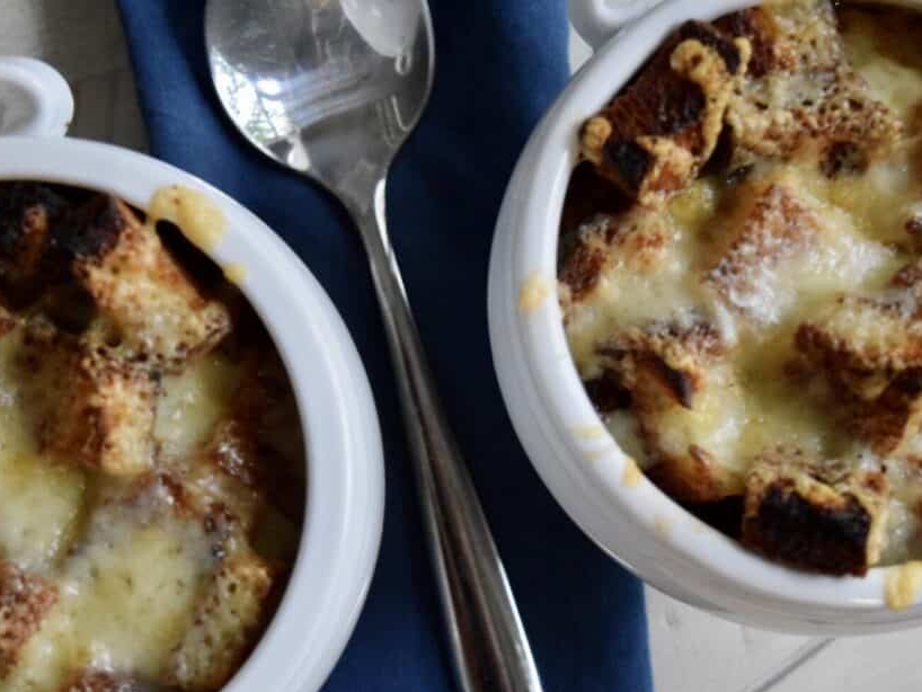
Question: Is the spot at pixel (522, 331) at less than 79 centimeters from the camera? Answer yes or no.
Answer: Yes.

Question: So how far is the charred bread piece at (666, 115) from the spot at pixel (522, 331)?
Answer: 5 centimeters.

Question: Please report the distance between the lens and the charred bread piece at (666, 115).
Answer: 38 centimeters.

